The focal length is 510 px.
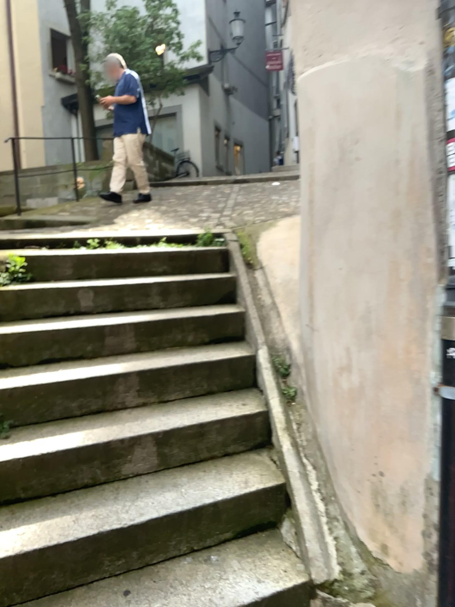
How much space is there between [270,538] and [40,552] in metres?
0.83

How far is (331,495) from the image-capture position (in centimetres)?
198

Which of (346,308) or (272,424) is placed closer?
(346,308)

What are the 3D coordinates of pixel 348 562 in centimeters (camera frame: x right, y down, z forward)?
(42, 91, 175)

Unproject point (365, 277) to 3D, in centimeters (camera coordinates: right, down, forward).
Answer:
(47, -7, 173)

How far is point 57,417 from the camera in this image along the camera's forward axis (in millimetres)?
2262

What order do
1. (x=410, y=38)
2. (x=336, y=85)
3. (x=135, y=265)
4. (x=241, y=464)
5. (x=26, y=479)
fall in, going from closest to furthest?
(x=410, y=38), (x=336, y=85), (x=26, y=479), (x=241, y=464), (x=135, y=265)

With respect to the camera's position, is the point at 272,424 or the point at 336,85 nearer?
the point at 336,85

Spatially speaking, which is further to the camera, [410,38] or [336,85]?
[336,85]

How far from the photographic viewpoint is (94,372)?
2.37 m

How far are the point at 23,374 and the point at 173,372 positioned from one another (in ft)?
2.27

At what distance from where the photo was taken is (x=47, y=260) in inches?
129

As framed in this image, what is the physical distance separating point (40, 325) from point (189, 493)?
122cm

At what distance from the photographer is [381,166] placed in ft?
5.54

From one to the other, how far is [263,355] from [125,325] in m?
0.77

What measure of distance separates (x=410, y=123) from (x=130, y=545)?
1704 mm

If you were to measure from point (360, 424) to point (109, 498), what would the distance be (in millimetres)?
971

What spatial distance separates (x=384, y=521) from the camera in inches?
65.9

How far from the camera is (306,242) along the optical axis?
1911mm

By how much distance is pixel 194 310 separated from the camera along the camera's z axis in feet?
9.77

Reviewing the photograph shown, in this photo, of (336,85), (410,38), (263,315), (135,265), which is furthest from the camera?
(135,265)

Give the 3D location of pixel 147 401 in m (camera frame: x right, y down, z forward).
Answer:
(-0.38, 0.50, 2.46)

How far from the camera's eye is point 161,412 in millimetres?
2361
